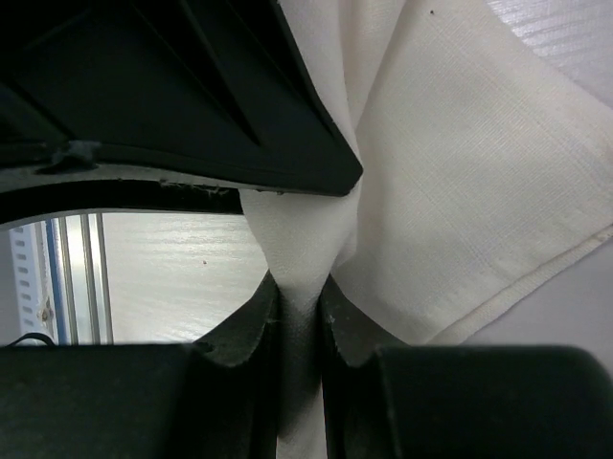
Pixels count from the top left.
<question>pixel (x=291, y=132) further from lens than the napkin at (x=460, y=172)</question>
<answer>No</answer>
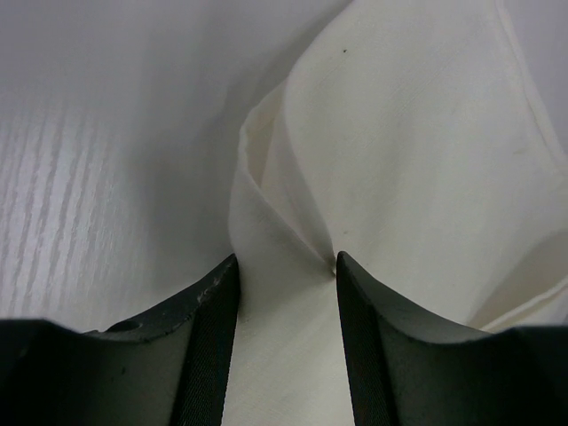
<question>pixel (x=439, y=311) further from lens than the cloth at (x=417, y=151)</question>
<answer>Yes</answer>
